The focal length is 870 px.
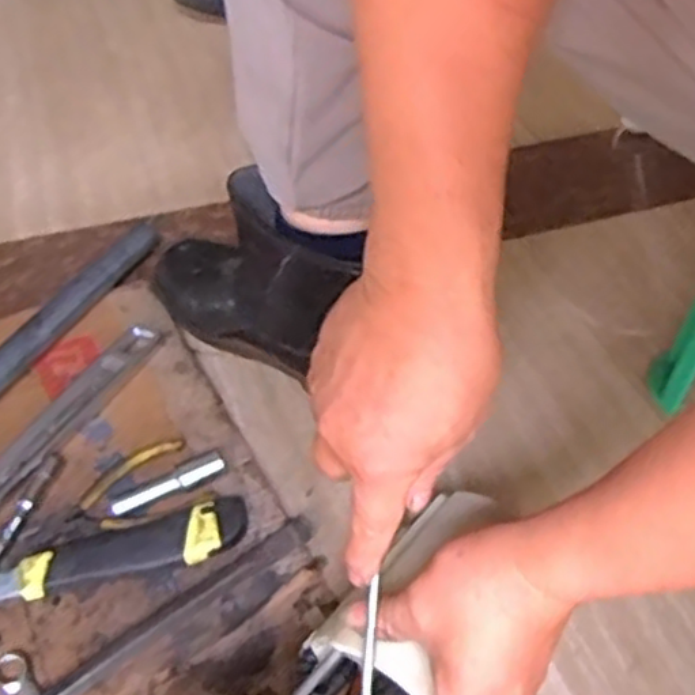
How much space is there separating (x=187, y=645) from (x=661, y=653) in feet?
0.980

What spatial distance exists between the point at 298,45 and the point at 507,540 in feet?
0.933

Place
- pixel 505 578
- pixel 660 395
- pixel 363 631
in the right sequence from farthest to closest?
pixel 660 395 → pixel 363 631 → pixel 505 578

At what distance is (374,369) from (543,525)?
99 mm

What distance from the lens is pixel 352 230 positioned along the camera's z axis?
1.934ft

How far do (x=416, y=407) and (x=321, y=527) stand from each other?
27.5 cm

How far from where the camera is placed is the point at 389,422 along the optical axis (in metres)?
0.358

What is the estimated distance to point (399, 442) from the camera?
0.358 meters

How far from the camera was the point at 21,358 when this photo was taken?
70.1 cm

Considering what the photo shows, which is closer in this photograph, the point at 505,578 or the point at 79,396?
the point at 505,578

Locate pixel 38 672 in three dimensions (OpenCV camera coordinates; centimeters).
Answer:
(-18.1, 19.3, 53.1)

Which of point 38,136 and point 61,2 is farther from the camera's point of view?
point 61,2

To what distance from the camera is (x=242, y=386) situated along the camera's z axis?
70.2cm

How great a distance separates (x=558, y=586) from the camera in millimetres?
361

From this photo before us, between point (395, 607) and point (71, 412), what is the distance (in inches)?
13.82

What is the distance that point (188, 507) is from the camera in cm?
60.5

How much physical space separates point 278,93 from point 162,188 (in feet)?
1.395

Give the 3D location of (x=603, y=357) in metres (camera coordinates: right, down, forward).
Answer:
(0.216, 0.008, 0.715)

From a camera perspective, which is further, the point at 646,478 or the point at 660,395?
the point at 660,395

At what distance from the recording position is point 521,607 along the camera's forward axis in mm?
370

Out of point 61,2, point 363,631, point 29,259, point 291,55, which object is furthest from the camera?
point 61,2

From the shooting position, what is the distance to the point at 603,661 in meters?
0.525

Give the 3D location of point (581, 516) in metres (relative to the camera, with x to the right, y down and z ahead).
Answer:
(0.096, 0.069, 0.345)
